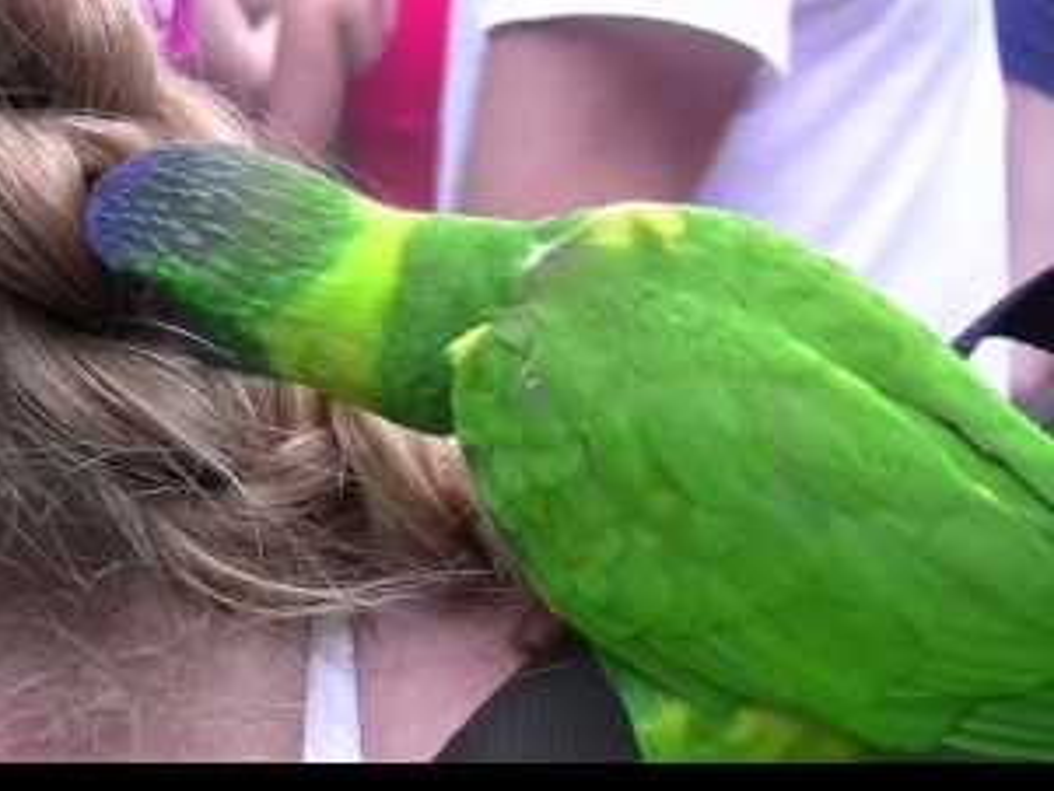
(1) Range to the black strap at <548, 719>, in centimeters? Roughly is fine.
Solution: 56 centimeters.
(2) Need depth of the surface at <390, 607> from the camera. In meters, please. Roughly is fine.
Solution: 0.58 meters.
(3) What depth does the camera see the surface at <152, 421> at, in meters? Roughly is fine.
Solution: 0.57 meters.
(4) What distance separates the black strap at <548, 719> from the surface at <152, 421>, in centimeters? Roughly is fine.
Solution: 11 centimeters.
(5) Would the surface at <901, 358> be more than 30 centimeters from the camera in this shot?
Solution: Yes.
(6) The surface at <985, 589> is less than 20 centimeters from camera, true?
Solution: No.
